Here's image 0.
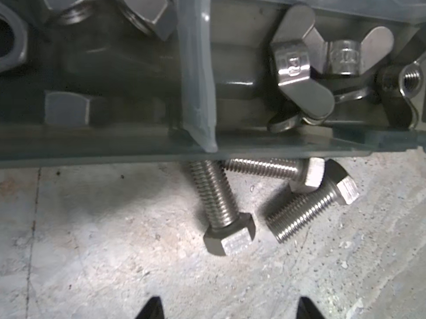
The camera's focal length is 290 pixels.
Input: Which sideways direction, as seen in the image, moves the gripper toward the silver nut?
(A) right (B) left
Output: (B)
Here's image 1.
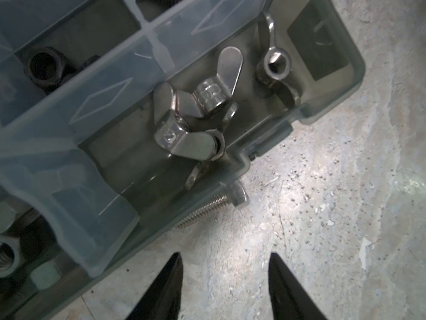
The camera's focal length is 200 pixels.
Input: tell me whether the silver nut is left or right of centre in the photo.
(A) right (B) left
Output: (B)
